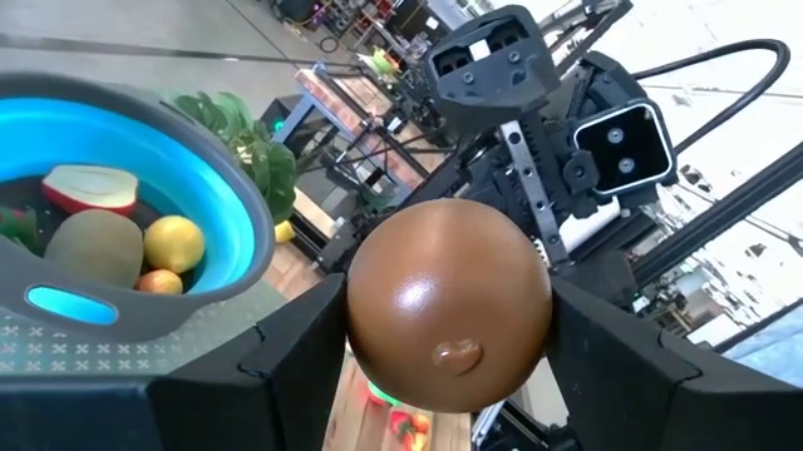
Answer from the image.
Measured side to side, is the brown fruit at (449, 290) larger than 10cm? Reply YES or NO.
NO.
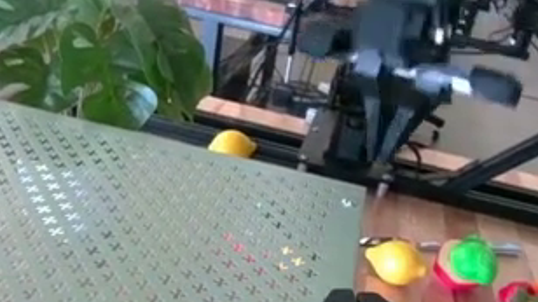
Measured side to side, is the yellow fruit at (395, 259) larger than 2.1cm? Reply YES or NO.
YES.
